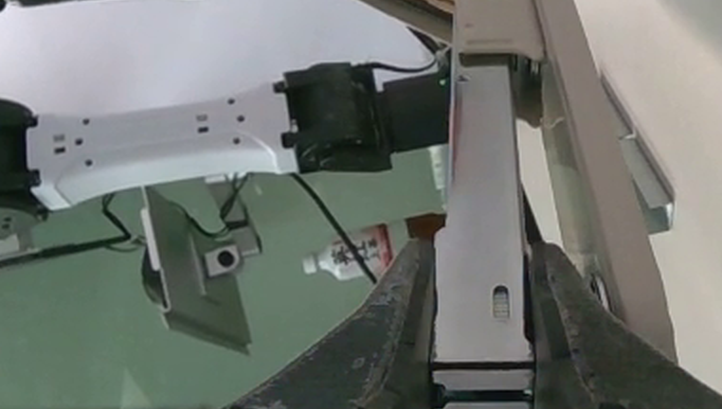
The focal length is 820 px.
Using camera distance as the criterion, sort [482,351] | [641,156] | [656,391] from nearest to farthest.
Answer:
1. [656,391]
2. [482,351]
3. [641,156]

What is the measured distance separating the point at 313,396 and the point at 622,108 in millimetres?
219

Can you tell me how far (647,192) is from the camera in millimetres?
246

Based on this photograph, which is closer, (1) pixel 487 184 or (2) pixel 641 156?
(1) pixel 487 184

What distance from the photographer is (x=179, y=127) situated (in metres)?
0.657

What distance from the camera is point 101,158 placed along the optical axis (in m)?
0.646

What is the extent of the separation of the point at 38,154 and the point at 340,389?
61.1 cm

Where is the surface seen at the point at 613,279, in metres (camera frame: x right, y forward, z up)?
(0.045, 0.140, -0.013)

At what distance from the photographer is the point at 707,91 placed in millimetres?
198

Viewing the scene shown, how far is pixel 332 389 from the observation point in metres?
0.084

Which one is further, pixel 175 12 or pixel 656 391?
pixel 175 12

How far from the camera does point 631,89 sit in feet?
0.848

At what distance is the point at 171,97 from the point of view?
1027 millimetres

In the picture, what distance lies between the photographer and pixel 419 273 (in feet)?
0.406

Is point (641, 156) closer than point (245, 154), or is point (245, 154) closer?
point (641, 156)

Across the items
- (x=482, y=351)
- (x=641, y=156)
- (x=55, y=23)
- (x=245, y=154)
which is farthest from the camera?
(x=55, y=23)

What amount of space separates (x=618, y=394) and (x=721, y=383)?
176mm

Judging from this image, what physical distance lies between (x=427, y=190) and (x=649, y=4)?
1.026 m

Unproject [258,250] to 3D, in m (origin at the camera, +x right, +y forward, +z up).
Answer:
(-0.147, 1.281, -0.069)

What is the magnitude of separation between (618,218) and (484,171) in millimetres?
27

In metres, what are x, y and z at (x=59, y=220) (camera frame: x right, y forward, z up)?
(-0.393, 1.165, -0.019)

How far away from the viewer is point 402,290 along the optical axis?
11.5cm

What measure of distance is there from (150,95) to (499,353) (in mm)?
955
